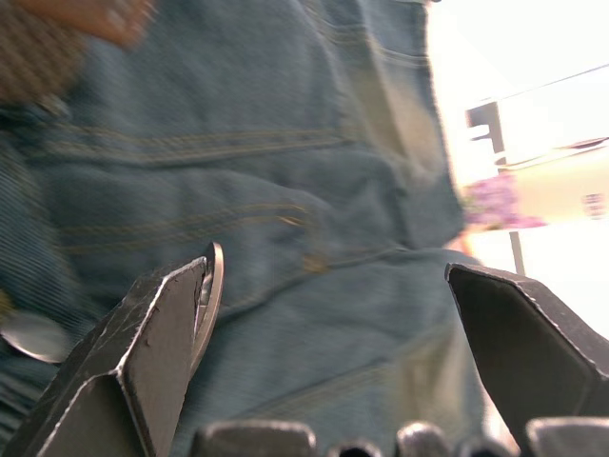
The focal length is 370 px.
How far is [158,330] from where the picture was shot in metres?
0.070

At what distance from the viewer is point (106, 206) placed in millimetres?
122

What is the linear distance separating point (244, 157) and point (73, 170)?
0.075m

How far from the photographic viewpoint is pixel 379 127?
0.278 m

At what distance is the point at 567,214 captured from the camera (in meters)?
0.363

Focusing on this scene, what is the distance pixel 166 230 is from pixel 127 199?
18 mm

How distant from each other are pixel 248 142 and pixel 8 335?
0.389ft

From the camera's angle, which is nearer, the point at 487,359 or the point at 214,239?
the point at 487,359

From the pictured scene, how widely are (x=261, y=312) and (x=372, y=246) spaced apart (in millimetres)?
102

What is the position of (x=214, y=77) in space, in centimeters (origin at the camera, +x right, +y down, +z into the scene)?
(-4.2, -6.9, 16.8)

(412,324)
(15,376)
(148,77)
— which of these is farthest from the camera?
(412,324)

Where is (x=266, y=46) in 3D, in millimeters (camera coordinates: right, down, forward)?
(-21, -97, 196)

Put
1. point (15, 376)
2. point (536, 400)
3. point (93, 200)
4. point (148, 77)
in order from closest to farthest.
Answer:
point (536, 400), point (15, 376), point (93, 200), point (148, 77)

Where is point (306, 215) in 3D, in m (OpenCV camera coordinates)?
(0.000, -0.007, 0.203)

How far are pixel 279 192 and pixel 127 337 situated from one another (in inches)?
5.24

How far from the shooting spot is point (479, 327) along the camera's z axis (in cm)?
9.0

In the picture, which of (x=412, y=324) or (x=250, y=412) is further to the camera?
(x=412, y=324)

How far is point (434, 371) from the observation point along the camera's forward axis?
28.9 centimetres

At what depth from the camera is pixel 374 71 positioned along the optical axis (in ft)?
0.955

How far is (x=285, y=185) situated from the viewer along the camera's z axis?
194 mm

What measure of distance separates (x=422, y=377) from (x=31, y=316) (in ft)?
0.821

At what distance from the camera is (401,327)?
243 millimetres

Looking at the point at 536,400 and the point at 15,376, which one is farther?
the point at 15,376
